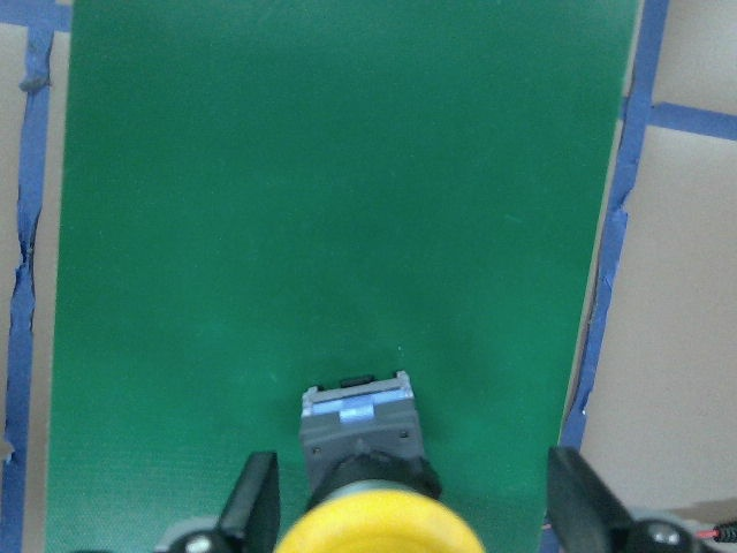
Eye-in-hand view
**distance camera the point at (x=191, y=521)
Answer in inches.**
Roughly 6.3 inches.

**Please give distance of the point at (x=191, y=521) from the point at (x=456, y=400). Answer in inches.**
Estimated: 3.5 inches.

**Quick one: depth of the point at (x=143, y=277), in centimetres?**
Somewhere near 14.9 centimetres.

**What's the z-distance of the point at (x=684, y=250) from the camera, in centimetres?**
22.8 centimetres, roughly.

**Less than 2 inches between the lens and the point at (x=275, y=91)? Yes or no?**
no

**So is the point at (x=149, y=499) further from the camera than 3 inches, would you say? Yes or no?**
yes

